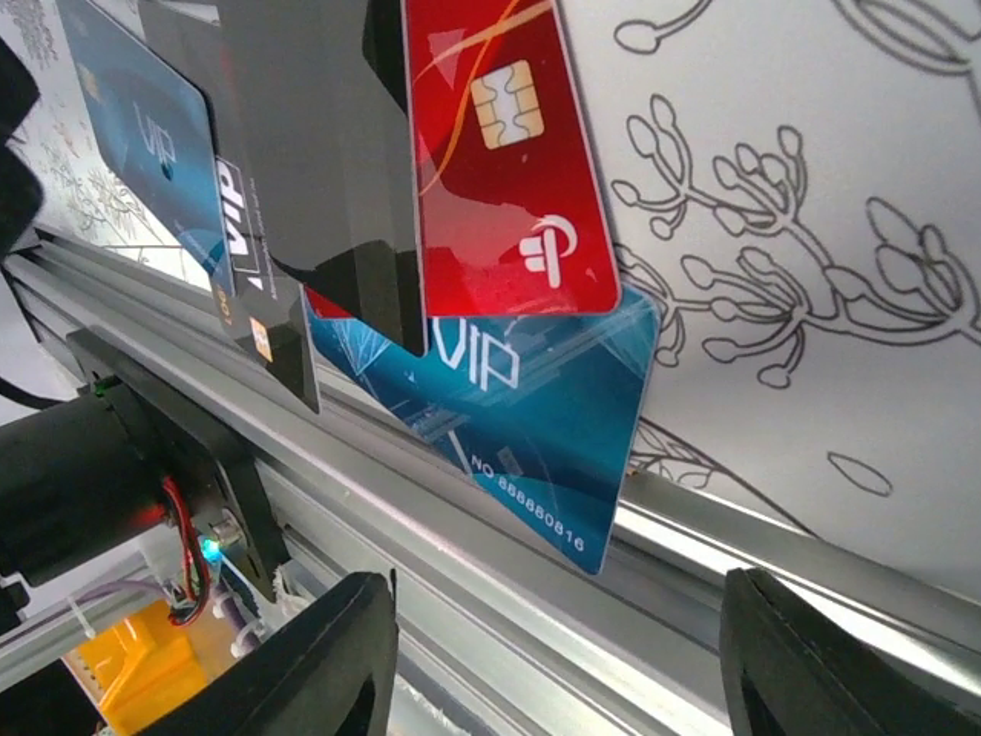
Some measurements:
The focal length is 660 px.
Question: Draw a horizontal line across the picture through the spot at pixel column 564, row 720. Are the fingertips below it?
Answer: no

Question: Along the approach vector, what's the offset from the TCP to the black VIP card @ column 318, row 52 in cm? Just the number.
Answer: 4.1

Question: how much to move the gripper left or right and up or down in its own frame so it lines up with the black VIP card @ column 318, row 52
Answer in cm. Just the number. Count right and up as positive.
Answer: [-4.0, 7.3]

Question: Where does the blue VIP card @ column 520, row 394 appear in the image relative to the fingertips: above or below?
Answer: above

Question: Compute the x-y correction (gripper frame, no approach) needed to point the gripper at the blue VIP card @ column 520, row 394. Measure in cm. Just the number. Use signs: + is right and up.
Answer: [-0.8, 2.5]

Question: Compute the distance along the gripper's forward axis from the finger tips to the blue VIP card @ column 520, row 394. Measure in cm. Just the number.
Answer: 1.9

